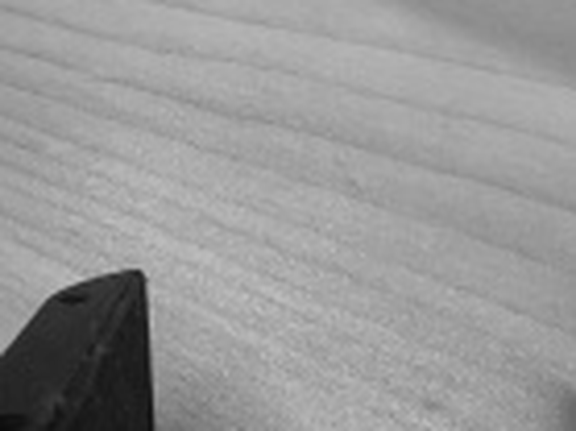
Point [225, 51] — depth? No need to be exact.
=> 16 cm
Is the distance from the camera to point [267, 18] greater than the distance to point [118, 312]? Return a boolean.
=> true
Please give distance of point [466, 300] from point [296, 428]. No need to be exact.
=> 3 cm
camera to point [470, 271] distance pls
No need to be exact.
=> 14 cm
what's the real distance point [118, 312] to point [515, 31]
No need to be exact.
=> 10 cm
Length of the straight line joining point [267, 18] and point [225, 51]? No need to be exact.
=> 1 cm
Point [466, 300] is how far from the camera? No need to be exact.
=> 13 cm
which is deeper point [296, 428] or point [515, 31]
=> point [515, 31]
